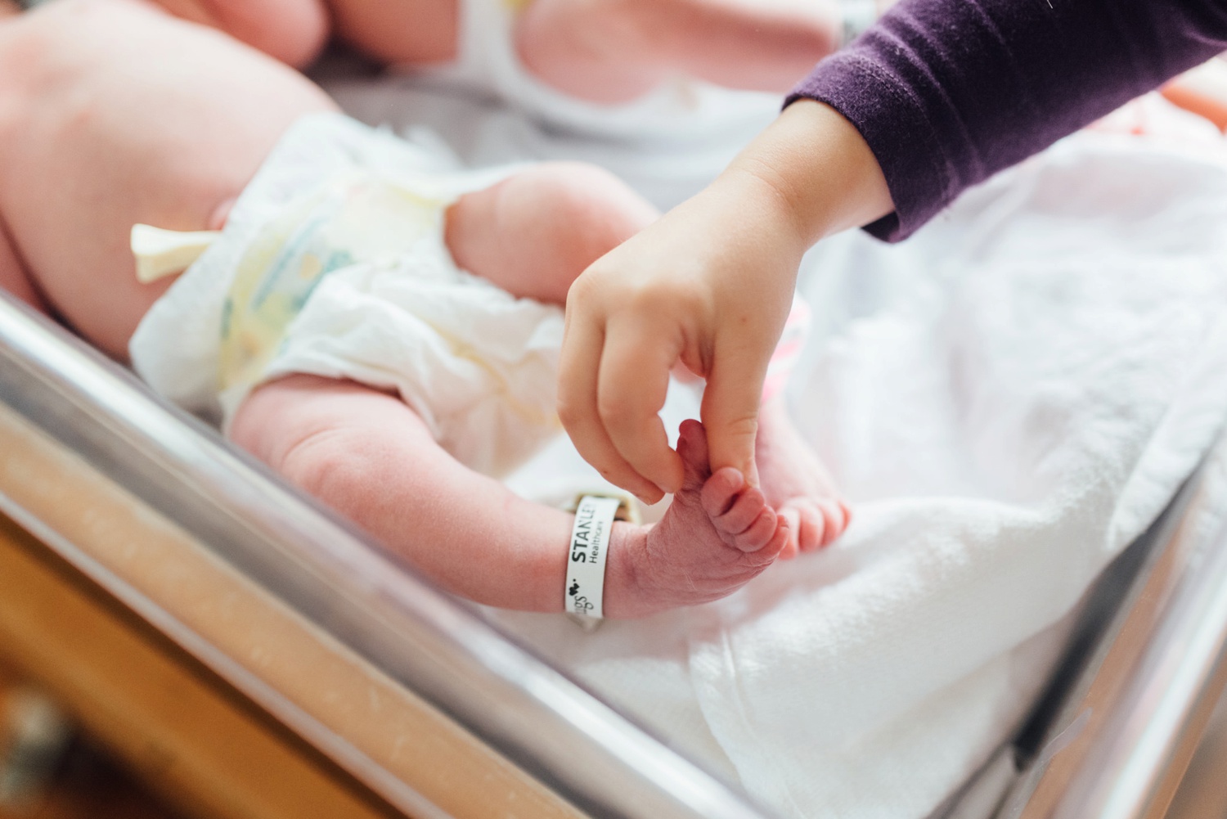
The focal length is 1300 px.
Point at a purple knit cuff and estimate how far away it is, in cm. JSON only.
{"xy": [883, 137], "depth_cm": 42.5}
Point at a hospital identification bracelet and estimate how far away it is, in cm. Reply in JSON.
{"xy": [589, 555], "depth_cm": 43.8}
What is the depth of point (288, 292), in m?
0.527
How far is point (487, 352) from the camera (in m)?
0.517
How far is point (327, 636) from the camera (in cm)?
37.3
